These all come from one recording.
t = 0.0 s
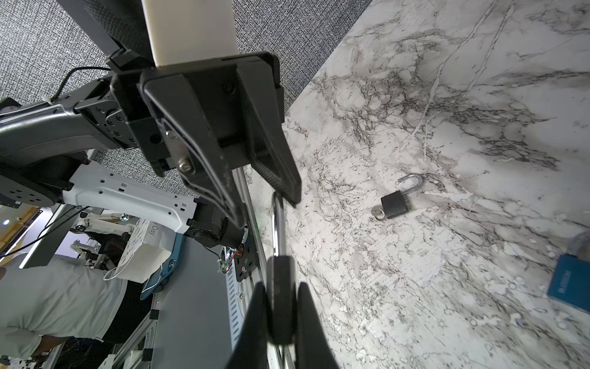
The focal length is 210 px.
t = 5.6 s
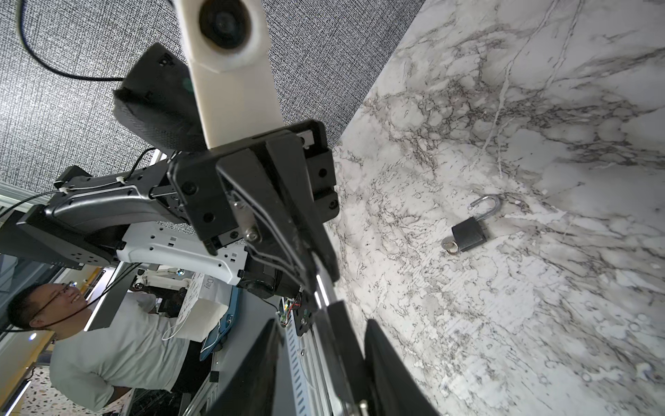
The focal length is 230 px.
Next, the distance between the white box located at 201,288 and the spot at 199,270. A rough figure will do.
around 463 mm
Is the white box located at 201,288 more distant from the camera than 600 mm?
yes
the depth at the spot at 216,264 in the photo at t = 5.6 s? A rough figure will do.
around 419 mm
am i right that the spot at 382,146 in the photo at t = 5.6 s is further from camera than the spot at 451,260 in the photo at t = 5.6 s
yes
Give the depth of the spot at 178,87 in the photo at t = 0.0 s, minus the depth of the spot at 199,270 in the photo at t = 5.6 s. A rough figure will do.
-322 mm
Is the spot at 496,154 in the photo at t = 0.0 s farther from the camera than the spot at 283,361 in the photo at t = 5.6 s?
no
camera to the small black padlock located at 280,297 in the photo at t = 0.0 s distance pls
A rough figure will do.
around 76 mm
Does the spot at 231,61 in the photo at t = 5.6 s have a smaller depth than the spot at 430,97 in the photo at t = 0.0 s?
yes
